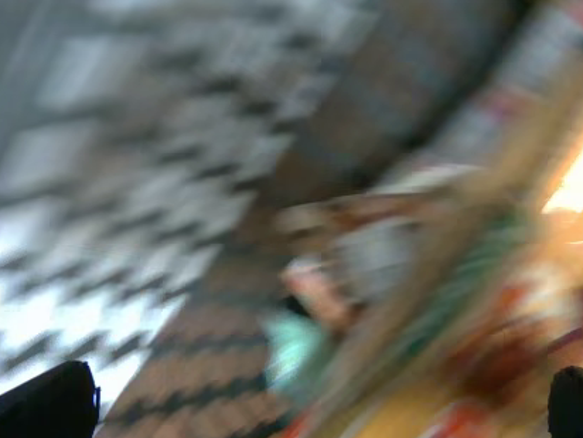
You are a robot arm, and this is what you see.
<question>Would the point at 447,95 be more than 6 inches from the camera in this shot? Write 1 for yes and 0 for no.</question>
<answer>1</answer>
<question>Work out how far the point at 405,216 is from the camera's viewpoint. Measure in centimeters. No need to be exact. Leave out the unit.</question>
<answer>21</answer>
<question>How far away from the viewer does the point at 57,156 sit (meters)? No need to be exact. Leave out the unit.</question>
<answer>0.18</answer>
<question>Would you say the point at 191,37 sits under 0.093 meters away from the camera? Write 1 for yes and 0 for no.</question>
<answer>0</answer>
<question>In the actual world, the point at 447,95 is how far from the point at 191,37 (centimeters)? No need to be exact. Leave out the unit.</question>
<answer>18</answer>
